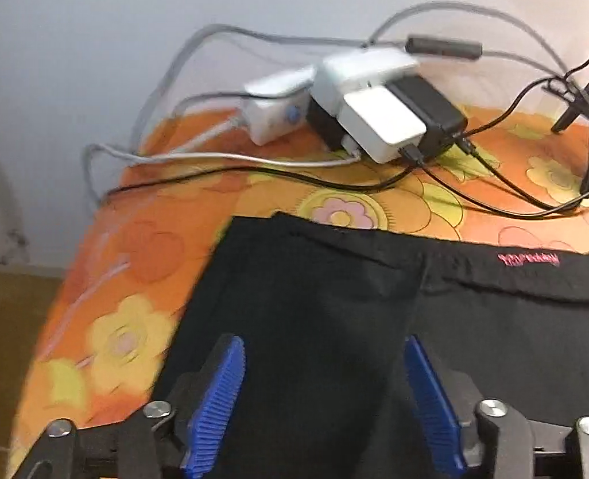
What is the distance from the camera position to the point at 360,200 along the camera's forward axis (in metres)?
0.244

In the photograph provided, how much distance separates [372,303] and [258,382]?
7.2 cm

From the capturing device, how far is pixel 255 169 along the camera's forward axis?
10.92 inches

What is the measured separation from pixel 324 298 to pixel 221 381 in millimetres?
101

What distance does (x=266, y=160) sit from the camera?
268 millimetres

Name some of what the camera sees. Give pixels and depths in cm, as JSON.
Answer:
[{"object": "orange flowered table cover", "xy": [131, 281], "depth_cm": 22.3}, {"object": "small pink logo", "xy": [529, 258], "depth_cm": 18.9}]

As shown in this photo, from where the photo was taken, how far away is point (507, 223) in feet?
0.705

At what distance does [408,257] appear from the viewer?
199mm

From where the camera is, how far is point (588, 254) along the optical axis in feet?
0.599

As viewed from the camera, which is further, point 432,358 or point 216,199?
point 216,199

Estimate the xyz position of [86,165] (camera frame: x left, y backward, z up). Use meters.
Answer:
(0.301, -0.442, 0.107)

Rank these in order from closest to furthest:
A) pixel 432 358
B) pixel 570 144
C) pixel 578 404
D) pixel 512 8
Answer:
pixel 432 358 < pixel 578 404 < pixel 512 8 < pixel 570 144

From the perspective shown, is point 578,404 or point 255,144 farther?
point 255,144

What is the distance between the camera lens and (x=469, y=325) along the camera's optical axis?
167 mm

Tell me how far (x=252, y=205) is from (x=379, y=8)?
20.7cm

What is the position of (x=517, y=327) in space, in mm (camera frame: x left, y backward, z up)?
(-121, -162, -48)

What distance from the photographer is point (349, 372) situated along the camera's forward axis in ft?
0.513

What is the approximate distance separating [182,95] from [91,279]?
0.225 m
